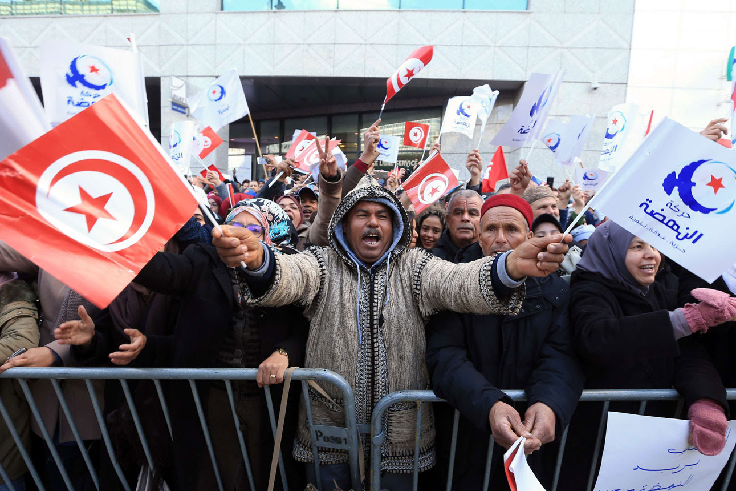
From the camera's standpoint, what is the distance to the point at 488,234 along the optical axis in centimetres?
229

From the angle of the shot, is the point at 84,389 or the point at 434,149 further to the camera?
the point at 434,149

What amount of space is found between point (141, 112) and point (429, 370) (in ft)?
7.60

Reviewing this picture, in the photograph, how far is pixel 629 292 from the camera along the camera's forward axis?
193 centimetres

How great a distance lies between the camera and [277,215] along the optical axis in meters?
2.85

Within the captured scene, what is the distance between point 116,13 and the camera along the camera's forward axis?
14.8 metres

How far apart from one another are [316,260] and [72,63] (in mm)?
2375

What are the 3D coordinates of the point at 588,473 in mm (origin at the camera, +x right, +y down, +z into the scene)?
(1142, 1181, 2101)

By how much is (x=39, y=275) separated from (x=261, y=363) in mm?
1551

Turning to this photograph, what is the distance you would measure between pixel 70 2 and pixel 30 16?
4.99ft

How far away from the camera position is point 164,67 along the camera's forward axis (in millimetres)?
14536

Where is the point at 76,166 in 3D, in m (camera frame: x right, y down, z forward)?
(-0.99, -0.27, 1.40)

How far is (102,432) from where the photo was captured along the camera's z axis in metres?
2.13

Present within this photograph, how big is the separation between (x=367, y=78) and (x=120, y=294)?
13.4 m

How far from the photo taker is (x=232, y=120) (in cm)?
656

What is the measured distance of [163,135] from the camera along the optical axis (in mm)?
15024

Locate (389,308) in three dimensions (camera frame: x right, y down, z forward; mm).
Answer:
(105, 312, 2018)

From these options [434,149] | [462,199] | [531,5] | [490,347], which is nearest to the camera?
[490,347]

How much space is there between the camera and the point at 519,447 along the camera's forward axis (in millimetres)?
1470

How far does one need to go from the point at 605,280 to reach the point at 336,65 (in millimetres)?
13781

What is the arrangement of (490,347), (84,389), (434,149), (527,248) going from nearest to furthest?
(527,248), (490,347), (84,389), (434,149)

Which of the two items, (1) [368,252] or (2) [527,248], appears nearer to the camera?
(2) [527,248]

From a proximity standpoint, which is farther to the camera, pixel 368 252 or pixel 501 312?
pixel 368 252
